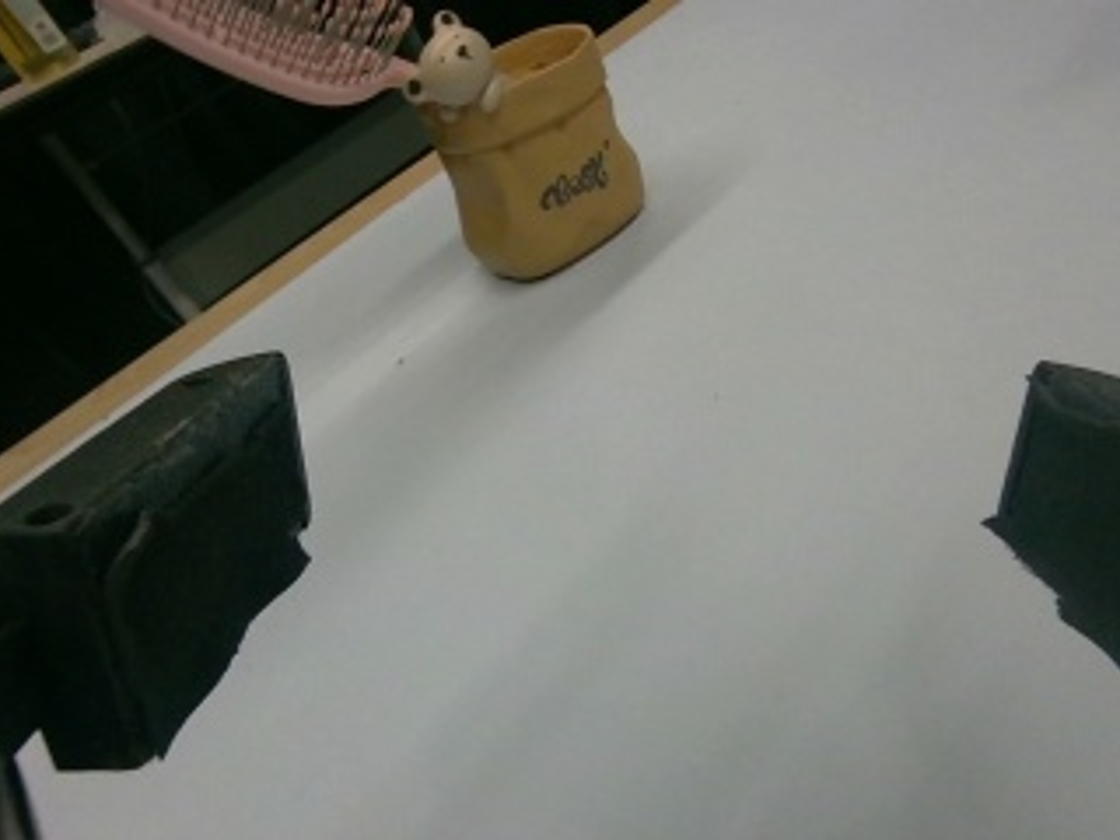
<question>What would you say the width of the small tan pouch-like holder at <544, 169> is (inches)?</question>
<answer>about 2.9 in</answer>
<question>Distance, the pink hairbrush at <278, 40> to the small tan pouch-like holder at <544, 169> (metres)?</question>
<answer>about 0.102 m</answer>
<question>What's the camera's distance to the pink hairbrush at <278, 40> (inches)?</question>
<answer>about 9.7 in</answer>
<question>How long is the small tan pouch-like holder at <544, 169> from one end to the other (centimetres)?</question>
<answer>about 10.3 cm</answer>
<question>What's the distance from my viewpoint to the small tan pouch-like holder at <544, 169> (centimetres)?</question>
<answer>about 30.0 cm</answer>
